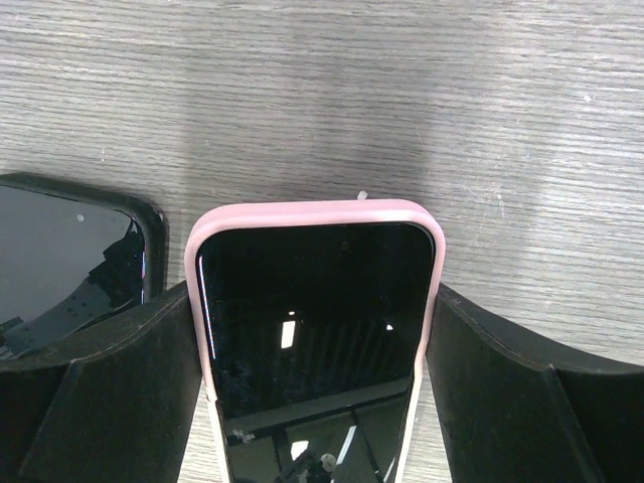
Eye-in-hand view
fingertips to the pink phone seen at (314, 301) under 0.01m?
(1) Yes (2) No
2
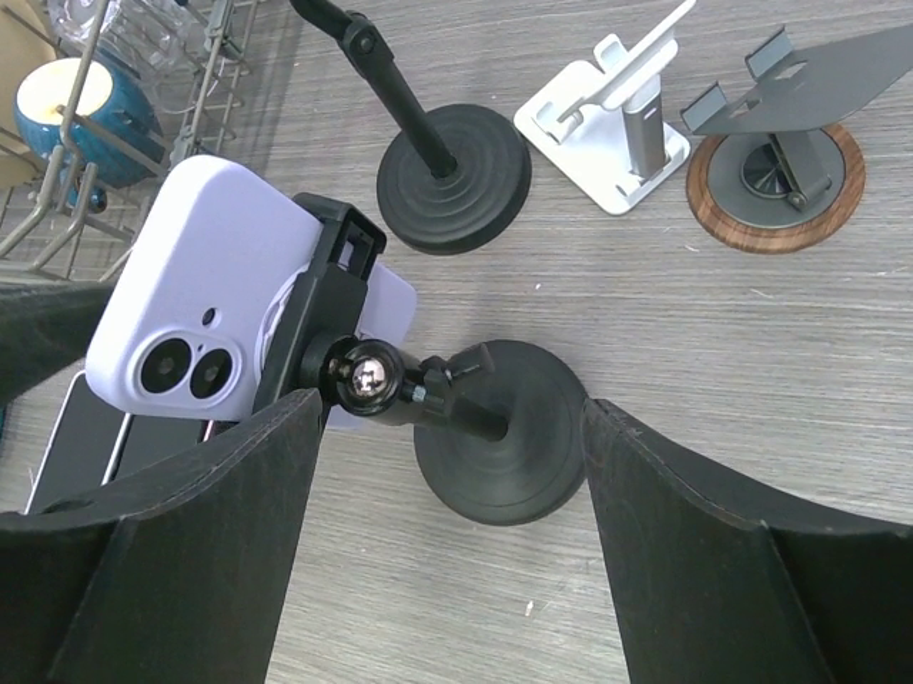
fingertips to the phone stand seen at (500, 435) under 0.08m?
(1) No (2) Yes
1
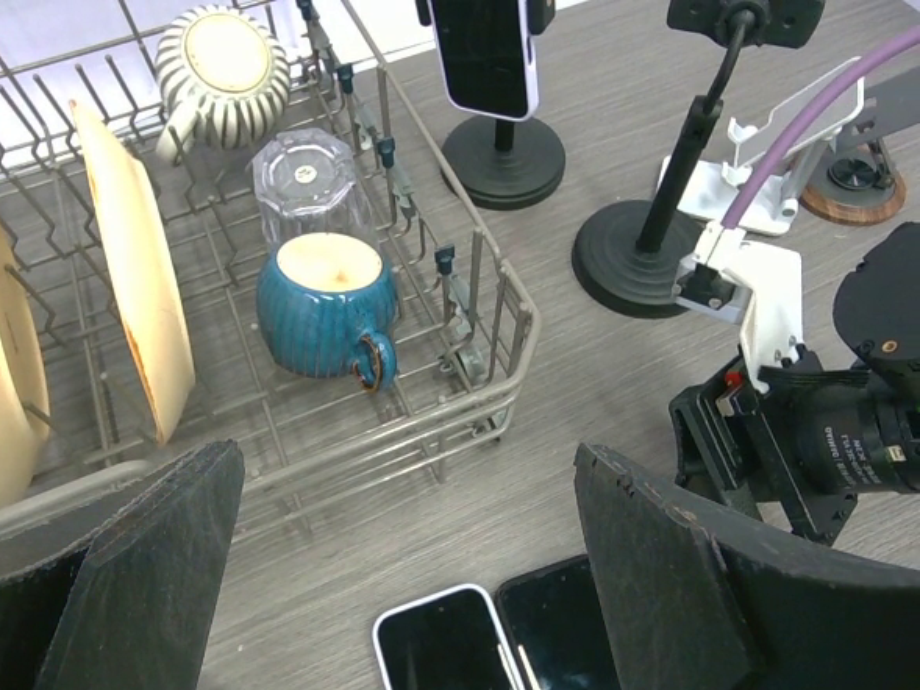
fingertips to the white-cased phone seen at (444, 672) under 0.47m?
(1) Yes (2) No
1
